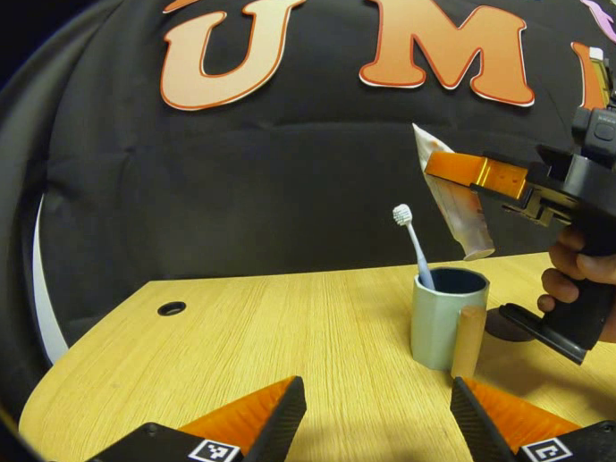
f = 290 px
Is the point at (575, 186) nearer the camera than the cup seen at (443, 317) is? yes
distance from camera to the table seen at (299, 324)? 40.5 cm
Range to the toothpaste seen at (458, 204)? 20.7 cm
Estimate how far from the lens the point at (423, 195) is. 53.0 cm
What depth would a depth sensor at the camera report for the point at (480, 103)? 44.8 cm
camera to the point at (542, 330) distance pls 13.8 cm
